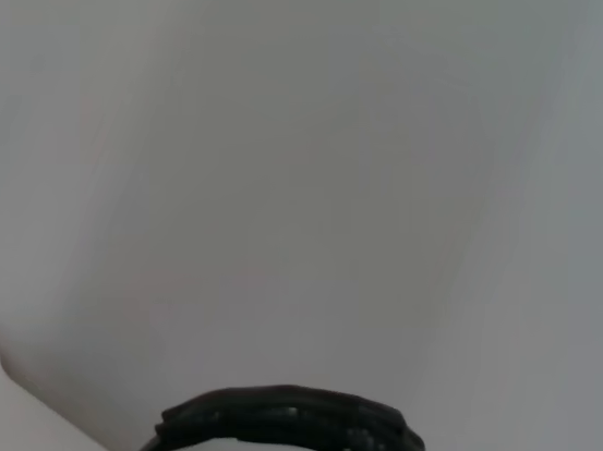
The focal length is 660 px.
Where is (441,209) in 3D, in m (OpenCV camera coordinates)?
(0.083, -0.009, 0.392)

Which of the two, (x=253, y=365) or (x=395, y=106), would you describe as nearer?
(x=395, y=106)

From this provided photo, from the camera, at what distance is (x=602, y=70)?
352mm

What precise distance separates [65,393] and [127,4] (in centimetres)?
30.4

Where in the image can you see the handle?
[289, 418]

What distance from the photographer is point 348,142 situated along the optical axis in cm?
41.6

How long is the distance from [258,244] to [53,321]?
19.9 cm

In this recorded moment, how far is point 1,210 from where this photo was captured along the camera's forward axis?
0.55m

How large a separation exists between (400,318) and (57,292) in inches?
11.12

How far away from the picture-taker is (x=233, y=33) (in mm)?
451

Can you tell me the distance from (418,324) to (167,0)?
287 millimetres

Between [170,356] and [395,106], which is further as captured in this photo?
[170,356]

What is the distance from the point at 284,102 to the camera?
0.43m

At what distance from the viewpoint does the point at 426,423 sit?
40.3 centimetres

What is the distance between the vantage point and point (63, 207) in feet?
1.71

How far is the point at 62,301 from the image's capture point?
52.5cm

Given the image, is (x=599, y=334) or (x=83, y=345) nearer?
(x=599, y=334)

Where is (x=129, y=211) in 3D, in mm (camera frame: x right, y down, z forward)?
(-129, -10, 494)
